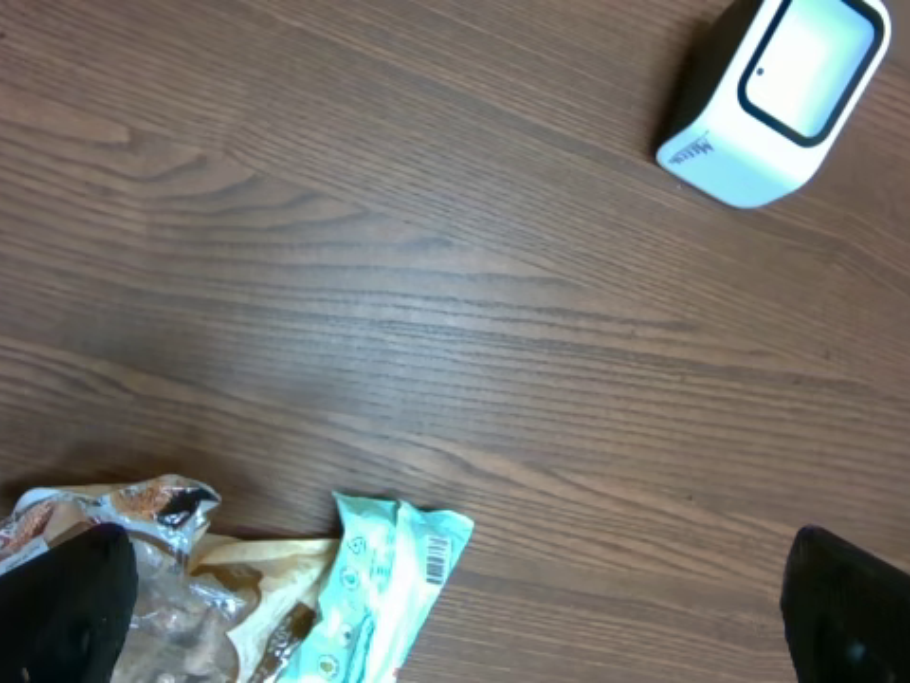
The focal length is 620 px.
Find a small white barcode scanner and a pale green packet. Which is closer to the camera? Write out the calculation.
Small white barcode scanner: pixel (787, 55), depth: about 36.3 cm
Pale green packet: pixel (400, 547), depth: about 32.5 cm
Comparison: 32.5 < 36.3
Closer: pale green packet
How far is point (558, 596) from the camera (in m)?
0.398
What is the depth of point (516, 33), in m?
0.395
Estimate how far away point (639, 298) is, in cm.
41.9
